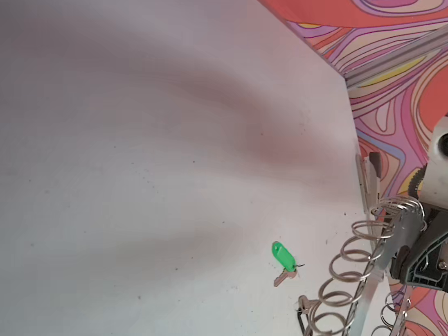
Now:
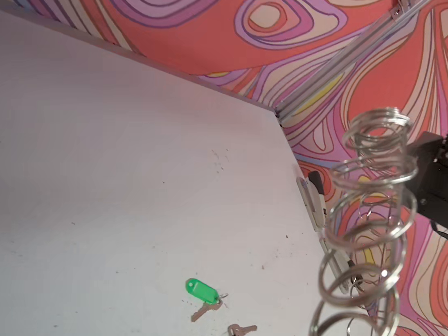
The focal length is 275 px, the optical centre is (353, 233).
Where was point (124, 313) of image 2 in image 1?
[226, 266]
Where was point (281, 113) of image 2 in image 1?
[350, 81]
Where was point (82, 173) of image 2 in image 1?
[202, 108]
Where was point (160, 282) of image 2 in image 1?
[254, 240]
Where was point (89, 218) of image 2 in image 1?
[205, 158]
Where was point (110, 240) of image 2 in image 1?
[219, 186]
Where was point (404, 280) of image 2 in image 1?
hidden
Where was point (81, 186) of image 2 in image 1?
[200, 121]
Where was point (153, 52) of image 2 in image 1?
out of view
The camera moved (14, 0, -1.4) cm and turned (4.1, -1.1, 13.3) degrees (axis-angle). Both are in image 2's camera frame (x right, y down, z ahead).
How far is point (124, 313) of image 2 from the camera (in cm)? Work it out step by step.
In image 1: (226, 266)
Lens distortion: small, but non-square pixels can throw off triangulation
Depth by eye ≈ 30.8 cm
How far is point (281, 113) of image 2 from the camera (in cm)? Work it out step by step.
In image 1: (350, 81)
Lens distortion: small, but non-square pixels can throw off triangulation
Depth by eye ≈ 87.7 cm
